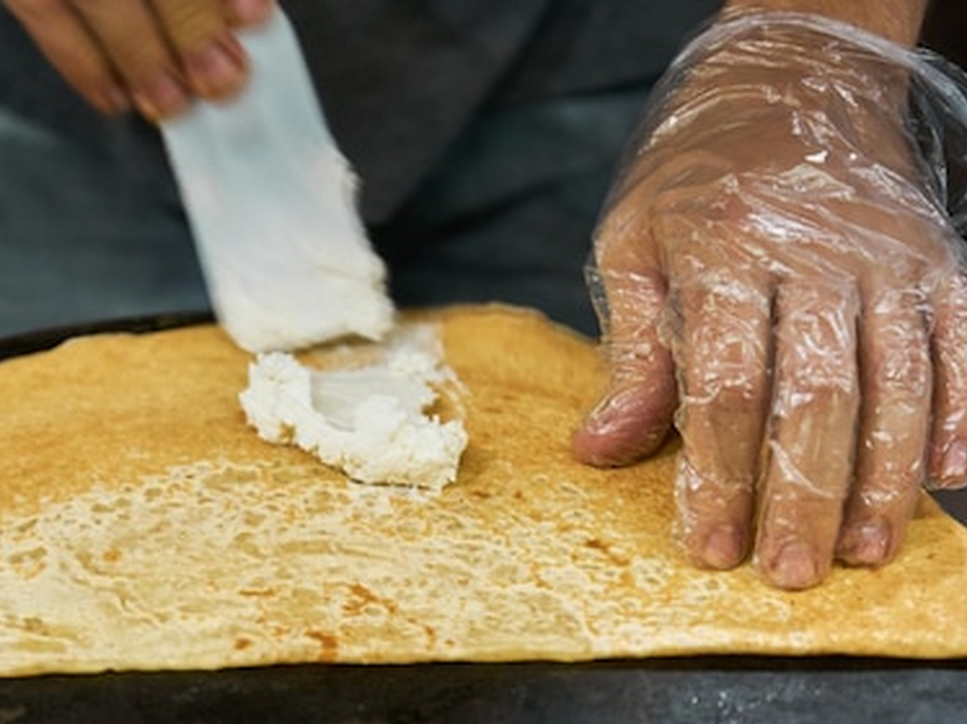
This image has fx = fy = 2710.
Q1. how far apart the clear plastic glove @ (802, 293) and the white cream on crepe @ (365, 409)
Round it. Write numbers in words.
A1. Twelve centimetres

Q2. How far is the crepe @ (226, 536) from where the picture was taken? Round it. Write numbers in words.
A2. Sixty-nine centimetres

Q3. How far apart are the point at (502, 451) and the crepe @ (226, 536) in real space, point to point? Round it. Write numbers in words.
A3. Nine centimetres

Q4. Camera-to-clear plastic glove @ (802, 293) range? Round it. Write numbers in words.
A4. Seventy centimetres

